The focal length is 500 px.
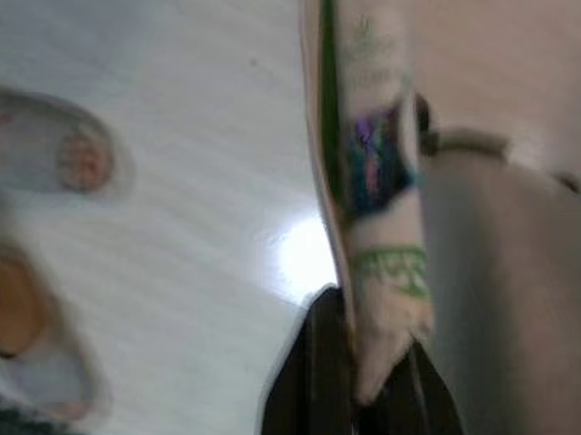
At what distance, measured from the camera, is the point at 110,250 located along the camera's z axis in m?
0.658

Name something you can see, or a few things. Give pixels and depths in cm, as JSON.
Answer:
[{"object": "printed paper packet", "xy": [372, 155], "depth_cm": 9.1}]

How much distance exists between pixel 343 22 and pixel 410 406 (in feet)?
0.247

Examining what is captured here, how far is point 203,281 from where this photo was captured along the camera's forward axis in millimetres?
665

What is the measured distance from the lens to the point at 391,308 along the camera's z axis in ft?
0.263

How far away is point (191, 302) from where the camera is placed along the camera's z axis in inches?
26.54

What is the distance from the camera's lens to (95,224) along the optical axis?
0.649m

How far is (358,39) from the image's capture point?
10.1 cm

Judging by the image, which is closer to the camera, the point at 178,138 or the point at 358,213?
the point at 358,213

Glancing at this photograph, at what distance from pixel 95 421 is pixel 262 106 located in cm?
52.7

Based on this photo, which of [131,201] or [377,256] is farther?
[131,201]

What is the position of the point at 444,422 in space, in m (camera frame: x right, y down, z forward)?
(0.023, 0.030, 0.071)

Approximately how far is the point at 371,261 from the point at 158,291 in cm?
62.5

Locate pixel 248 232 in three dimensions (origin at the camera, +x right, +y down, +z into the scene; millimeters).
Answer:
(-53, 19, 642)

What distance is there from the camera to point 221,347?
692mm

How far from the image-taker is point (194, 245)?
2.135ft

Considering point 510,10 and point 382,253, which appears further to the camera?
point 510,10

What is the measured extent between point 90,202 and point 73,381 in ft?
0.901
